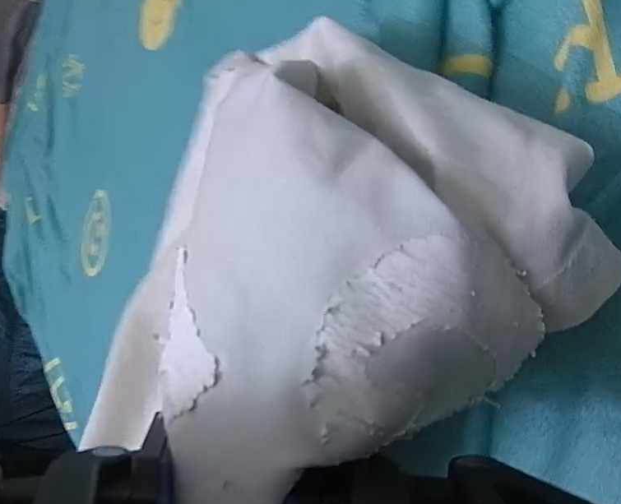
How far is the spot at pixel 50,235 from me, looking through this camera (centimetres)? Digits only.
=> 62.5
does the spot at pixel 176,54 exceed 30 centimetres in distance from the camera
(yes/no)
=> Yes.
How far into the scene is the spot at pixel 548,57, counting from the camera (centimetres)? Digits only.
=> 19.1
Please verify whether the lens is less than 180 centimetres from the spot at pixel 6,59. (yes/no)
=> Yes.
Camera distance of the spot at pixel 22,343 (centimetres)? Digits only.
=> 103.6
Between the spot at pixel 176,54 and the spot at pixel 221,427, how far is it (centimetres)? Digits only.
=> 37.8
